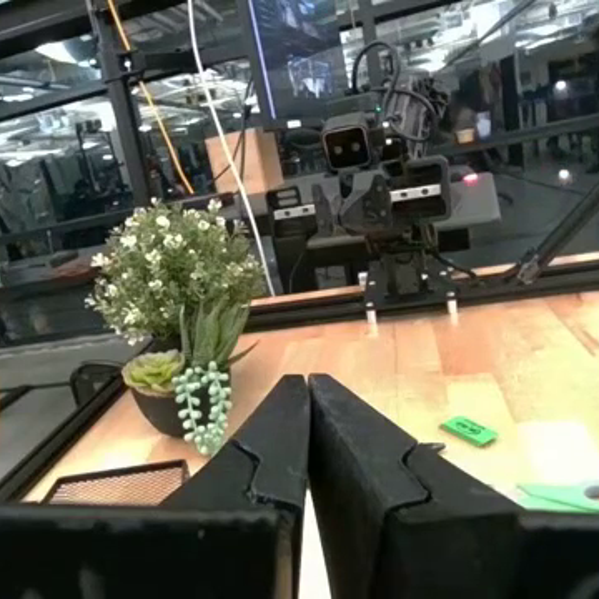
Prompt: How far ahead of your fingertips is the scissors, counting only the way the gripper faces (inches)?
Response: About 7.1 in.

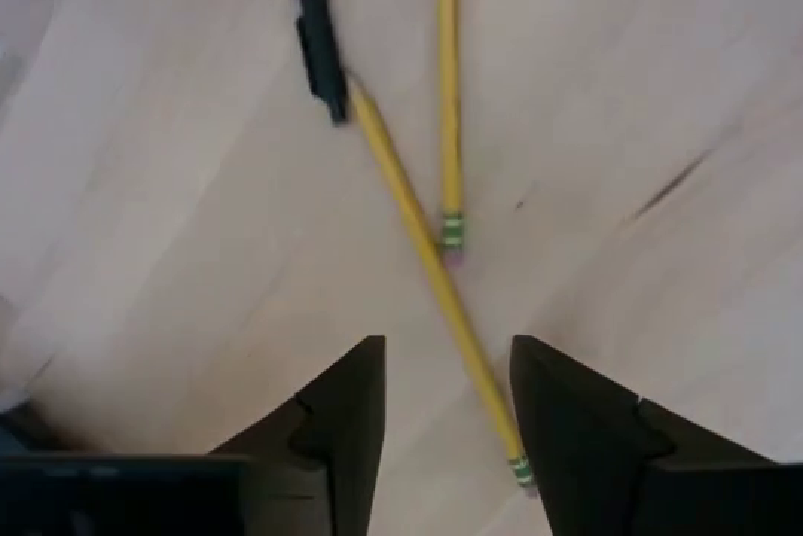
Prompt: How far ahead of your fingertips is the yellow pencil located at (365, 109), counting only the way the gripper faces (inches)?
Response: About 3.7 in.

